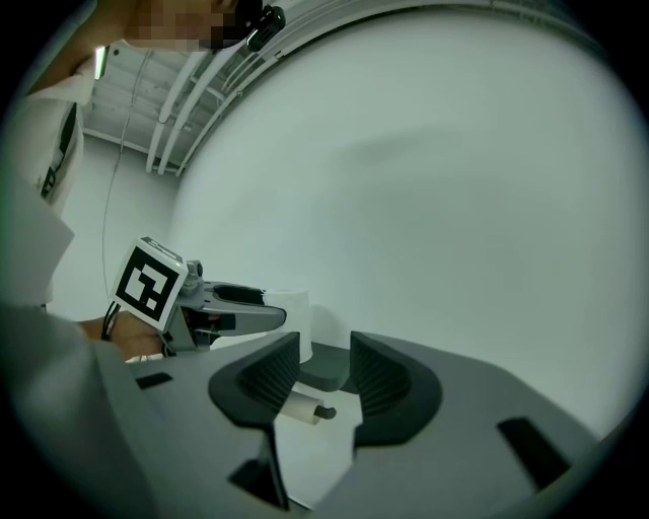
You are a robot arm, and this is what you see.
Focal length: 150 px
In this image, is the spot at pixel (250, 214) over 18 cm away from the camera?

Yes.

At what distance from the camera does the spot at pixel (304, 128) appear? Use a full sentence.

Relative to the camera, the spot at pixel (304, 128) sits at a depth of 33.4 cm.

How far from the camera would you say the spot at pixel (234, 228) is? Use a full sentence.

As far as I can tell, the spot at pixel (234, 228) is 42.9 cm from the camera.

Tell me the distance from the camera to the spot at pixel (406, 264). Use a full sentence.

From the lens, the spot at pixel (406, 264) is about 20.1 cm away.

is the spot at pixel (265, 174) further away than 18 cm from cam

Yes.

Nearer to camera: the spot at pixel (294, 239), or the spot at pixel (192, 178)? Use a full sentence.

Of the spot at pixel (294, 239) and the spot at pixel (192, 178), nearest the camera position is the spot at pixel (294, 239).

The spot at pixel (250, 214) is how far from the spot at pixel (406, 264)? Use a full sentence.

The spot at pixel (406, 264) and the spot at pixel (250, 214) are 39.3 cm apart.

